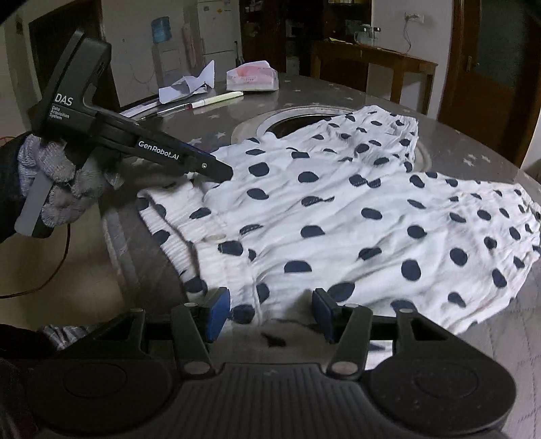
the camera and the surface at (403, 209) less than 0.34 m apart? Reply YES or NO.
YES

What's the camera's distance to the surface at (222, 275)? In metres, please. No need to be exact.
0.18 m

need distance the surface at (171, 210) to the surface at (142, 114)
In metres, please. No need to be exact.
0.49 m

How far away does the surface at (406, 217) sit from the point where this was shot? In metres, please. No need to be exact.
0.21 m

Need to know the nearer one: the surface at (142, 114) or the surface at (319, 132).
The surface at (319, 132)

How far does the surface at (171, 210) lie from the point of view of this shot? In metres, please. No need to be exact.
0.23 m

